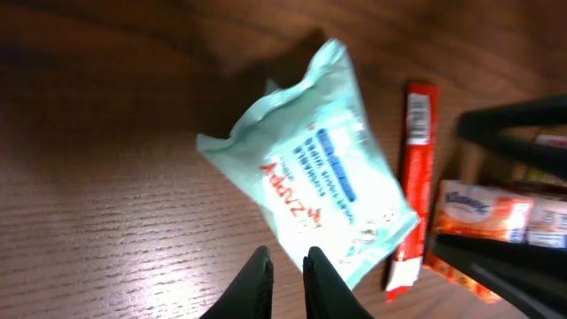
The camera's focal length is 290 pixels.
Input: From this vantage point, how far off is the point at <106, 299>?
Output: The point at <106, 299> sits about 13 centimetres away.
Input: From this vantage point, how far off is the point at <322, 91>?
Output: The point at <322, 91> sits about 13 centimetres away.
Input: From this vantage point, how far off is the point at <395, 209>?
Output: The point at <395, 209> sits about 17 centimetres away.
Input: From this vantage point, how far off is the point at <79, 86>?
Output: The point at <79, 86> sits about 11 centimetres away.
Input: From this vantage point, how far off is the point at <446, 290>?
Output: The point at <446, 290> sits about 26 centimetres away.
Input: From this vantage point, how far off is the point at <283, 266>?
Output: The point at <283, 266> sits about 17 centimetres away.
